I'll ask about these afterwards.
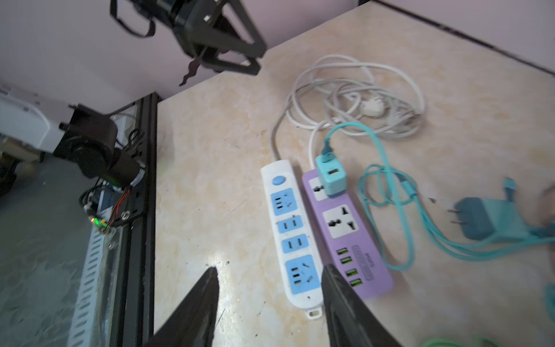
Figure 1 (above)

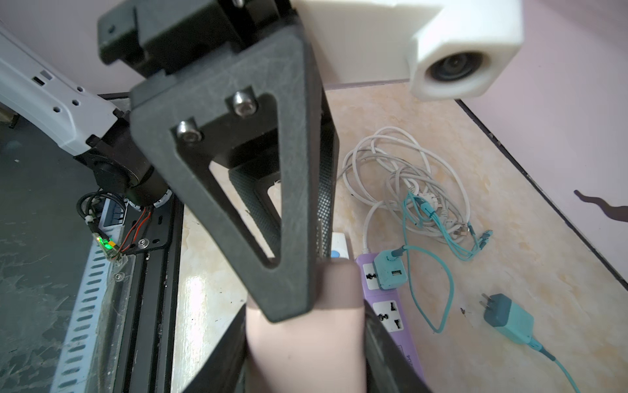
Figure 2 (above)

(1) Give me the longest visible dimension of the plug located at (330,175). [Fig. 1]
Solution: 2.1 inches
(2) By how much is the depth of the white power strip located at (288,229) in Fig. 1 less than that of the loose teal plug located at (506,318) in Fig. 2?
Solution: 1.8 inches
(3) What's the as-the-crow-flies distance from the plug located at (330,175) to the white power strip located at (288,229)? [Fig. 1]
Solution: 3.4 inches
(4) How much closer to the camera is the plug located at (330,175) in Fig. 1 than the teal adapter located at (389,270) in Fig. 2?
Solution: 1.9 inches
